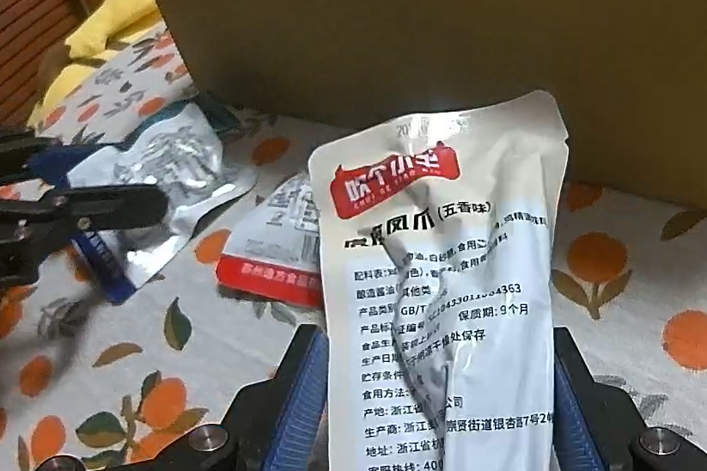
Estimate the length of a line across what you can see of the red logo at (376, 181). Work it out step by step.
True span ≈ 3.7 cm
Edge pixels: (332, 197), (456, 155)
Span in pixels = √((456 − 332)² + (197 − 155)²) = 131 px
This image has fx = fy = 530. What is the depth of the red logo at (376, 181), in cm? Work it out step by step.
Distance = focal length × true span ÷ span in pixels = 530 × 3.7 ÷ 131 = 15.0 cm
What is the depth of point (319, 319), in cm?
17.2
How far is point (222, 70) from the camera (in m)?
0.26
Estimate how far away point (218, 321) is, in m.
0.18
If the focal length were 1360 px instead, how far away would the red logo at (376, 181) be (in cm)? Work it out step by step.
Distance = focal length × true span ÷ span in pixels = 1360 × 3.7 ÷ 131 = 38.4 cm
